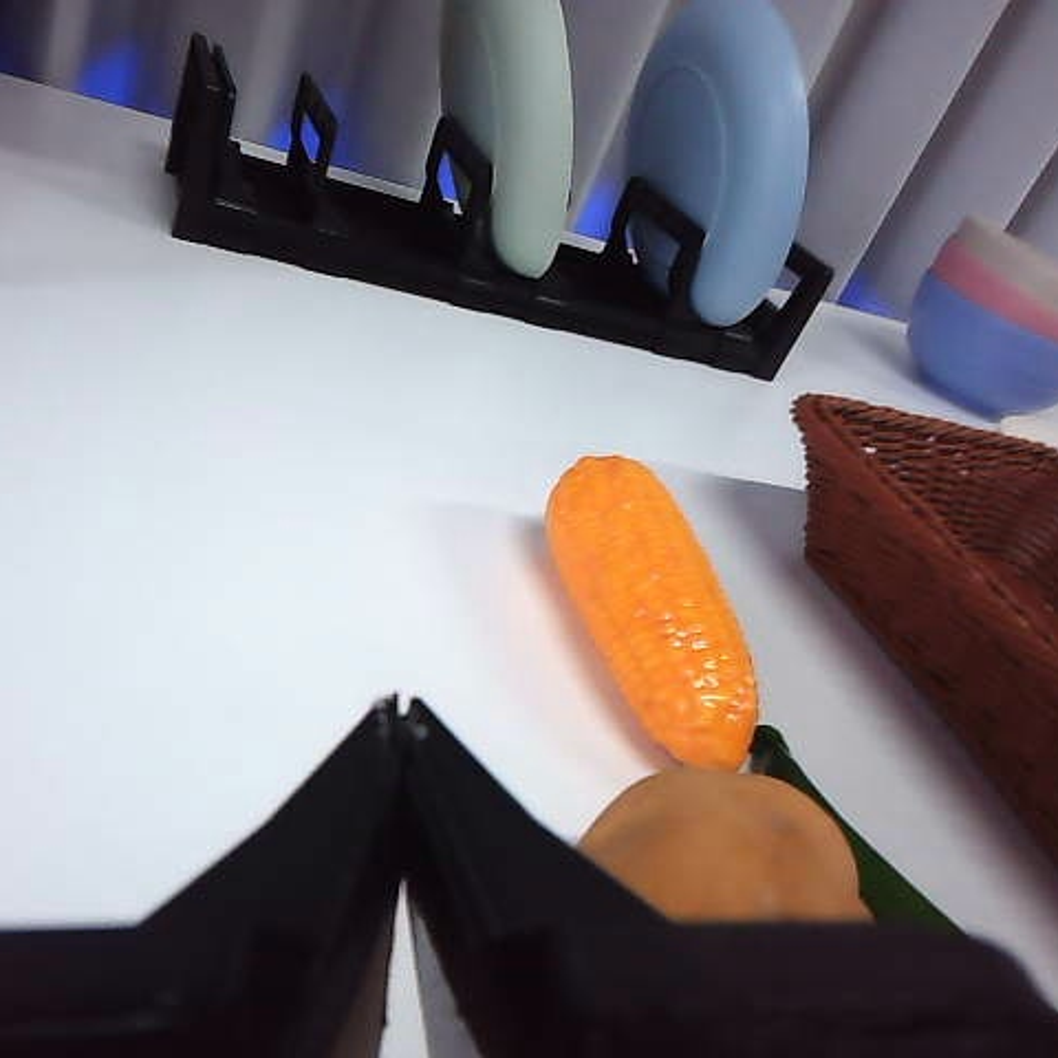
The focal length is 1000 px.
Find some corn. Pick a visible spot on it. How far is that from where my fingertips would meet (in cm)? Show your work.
Where the fingertips would meet: at (399, 732), depth ≈ 13.3 cm
Corn: at (653, 602), depth ≈ 31.6 cm
Forward = object depth − fingertip depth = 31.6 − 13.3 = 18.3 cm
Right of the fingertips ≈ 8.0 cm
Down from the fingertips ≈ -0.4 cm
Distance = √(forward² + right² + down²) = √(18.3² + 8.0² + (-0.4)²) = 20.0 cm
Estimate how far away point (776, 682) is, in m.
0.38
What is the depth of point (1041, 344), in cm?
71.3
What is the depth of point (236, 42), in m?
0.69
